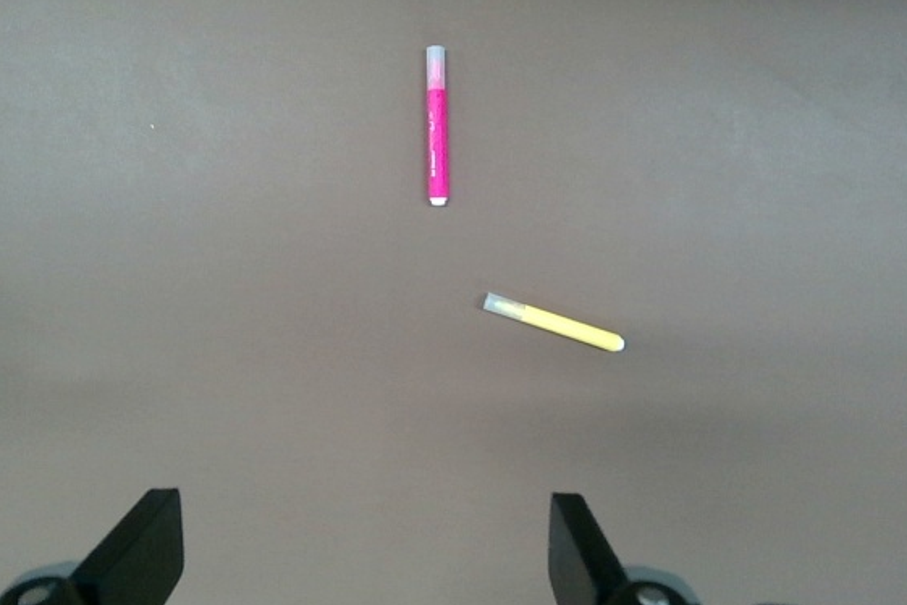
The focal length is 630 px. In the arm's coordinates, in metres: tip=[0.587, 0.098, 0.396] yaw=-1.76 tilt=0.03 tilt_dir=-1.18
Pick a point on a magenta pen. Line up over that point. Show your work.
Magenta pen: at (437, 125)
Going straight down, the gripper lands at: (388, 303)
Error right in the picture ≈ 0.044 m
Error up in the picture ≈ 0.154 m
Picture right, in the arm's axes = (cos(yaw), sin(yaw)) = (cos(-1.76), sin(-1.76)) = (-0.188, -0.982)
Picture up, in the arm's axes = (-sin(yaw), cos(yaw)) = (0.982, -0.188)
Move = error right × picture right + error up × picture up = 0.044 × (-0.188, -0.982) + 0.154 × (0.982, -0.188) = (0.143, -0.072) m
Goal = tip + move = (0.587, 0.098) + (0.143, -0.072) = (0.730, 0.026) m
Distance to move = √(0.143² + (-0.072)²) = 0.160 m
Already lined up (within 0.02 m)? 0.160 ≥ 0.02, so no
